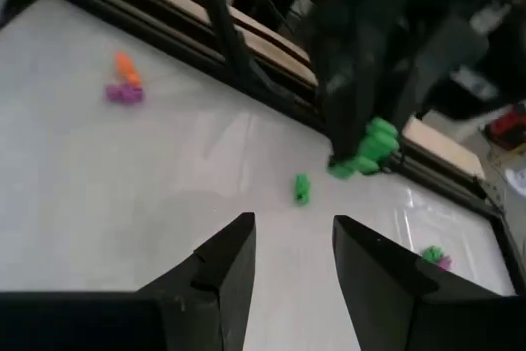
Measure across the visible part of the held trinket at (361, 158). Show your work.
Actual span ≈ 3.3 cm
Endpoints: (341, 178), (394, 127)
Span in pixels = sqrt((394 - 341)^2 + (178 - 127)^2) = 74 px
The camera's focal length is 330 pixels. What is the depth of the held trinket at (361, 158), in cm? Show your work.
Distance from the camera = focal length * actual span / span in pixels = 330 * 3.3 / 74 = 14.7 cm
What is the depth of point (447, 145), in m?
0.636
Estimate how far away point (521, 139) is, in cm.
329.9
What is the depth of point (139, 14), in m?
0.365
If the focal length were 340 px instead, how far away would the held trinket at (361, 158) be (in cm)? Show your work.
Distance from the camera = focal length * actual span / span in pixels = 340 * 3.3 / 74 = 15.2 cm
